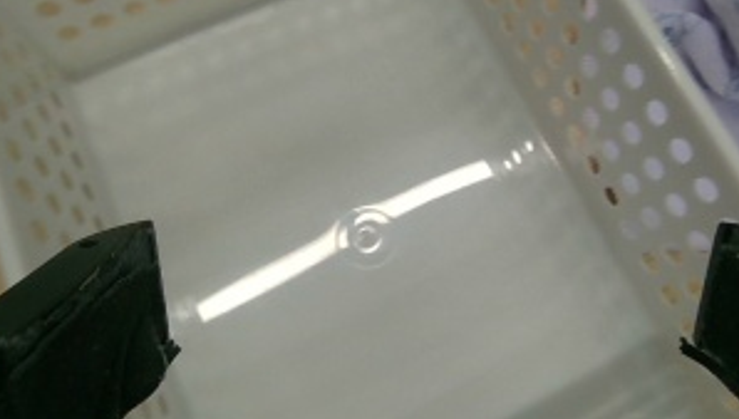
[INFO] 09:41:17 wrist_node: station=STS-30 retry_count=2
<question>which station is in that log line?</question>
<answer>STS-30</answer>
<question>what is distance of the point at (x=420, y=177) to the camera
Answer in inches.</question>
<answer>9.6 inches</answer>
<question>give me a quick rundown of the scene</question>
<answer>The camera is looking down into a pale plastic basket with perforated sides and nothing inside it. A bright strip of light reflects off the glossy bottom, across a small circular mark. Dark gripper fingers show at the left and right edges, and something pale purple is outside the basket at the upper right.</answer>
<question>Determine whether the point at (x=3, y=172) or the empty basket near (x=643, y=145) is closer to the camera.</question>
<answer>The point at (x=3, y=172)</answer>
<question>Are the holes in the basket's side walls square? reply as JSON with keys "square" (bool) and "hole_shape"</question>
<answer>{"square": false, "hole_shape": "rounded, oval-looking"}</answer>
